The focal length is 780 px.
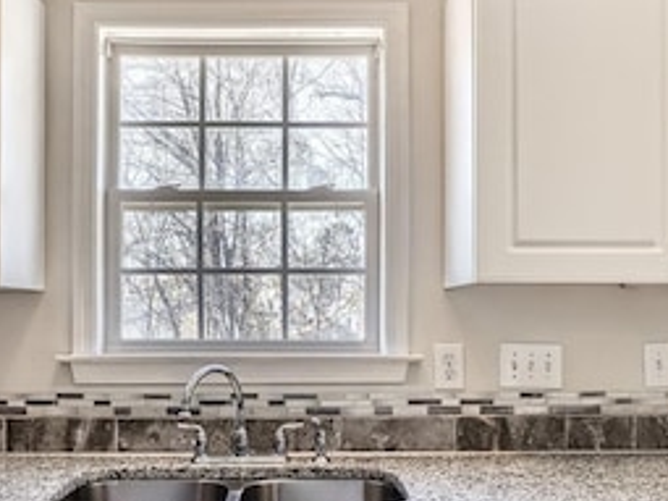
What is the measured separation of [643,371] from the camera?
7.10ft

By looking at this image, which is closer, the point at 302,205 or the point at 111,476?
the point at 111,476

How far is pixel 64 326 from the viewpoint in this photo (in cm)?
201

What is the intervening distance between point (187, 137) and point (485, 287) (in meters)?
0.92

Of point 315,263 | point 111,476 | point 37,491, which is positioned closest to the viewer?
point 37,491

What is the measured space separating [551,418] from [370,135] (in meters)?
0.90

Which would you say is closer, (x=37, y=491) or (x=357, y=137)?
(x=37, y=491)

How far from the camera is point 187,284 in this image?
7.01 ft

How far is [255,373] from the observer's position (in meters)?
2.03

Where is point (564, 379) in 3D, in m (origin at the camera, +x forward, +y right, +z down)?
(2.14, 0.60, 0.35)

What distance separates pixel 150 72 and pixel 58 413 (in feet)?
3.19

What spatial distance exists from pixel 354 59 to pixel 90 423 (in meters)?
1.23

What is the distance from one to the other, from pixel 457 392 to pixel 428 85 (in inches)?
32.4

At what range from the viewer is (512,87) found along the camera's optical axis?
6.16ft

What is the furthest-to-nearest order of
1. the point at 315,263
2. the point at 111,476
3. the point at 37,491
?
the point at 315,263 → the point at 111,476 → the point at 37,491

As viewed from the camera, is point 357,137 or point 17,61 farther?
point 357,137

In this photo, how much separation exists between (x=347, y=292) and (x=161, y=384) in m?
0.58

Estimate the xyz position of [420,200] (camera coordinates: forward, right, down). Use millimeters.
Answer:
(2159, 221, -123)

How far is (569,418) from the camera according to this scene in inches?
83.0

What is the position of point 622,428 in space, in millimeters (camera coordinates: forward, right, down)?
(2111, 749, 479)

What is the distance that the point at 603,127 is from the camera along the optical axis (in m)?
1.89

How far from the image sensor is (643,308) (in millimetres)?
2184

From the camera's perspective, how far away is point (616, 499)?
156 centimetres
